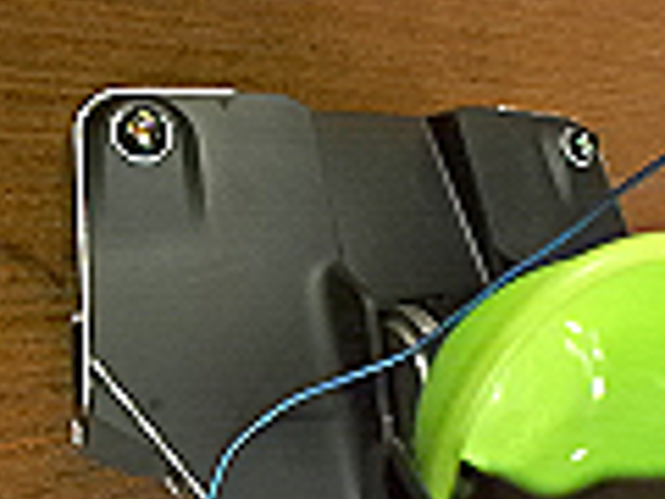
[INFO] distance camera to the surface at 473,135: 627 millimetres
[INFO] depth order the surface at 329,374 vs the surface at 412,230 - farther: the surface at 412,230
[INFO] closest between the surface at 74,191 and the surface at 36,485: the surface at 74,191
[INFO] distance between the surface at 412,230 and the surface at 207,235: 243 millimetres
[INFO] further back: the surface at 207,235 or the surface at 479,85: the surface at 479,85
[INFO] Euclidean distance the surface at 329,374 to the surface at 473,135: 359 millimetres
